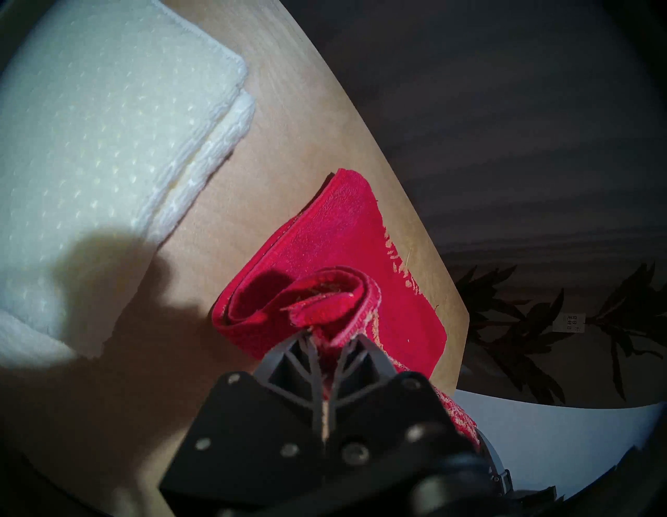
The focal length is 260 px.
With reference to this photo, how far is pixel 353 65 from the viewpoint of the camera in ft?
2.367

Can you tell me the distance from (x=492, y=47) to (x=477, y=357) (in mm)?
1126

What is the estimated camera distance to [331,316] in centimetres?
11.1

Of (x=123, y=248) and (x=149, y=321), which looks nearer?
(x=123, y=248)

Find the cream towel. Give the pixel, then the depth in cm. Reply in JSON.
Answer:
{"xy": [101, 144], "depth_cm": 8.3}

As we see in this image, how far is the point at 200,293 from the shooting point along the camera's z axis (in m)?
0.161

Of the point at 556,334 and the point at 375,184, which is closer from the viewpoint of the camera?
the point at 375,184

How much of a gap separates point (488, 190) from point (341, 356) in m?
0.980

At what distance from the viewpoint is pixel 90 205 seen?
0.264 ft

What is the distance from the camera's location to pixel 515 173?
29.67 inches

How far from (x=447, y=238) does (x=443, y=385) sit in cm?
80.1

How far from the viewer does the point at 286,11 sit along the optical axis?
21.7 centimetres

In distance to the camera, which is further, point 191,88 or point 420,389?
point 191,88

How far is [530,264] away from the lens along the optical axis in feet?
3.329

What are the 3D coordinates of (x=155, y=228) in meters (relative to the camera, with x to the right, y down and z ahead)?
(-0.076, -0.012, 0.103)

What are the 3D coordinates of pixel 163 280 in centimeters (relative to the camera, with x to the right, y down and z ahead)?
(-10.0, 1.4, 14.5)

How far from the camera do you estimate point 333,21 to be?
62.5 cm

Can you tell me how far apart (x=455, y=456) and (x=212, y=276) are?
162 mm
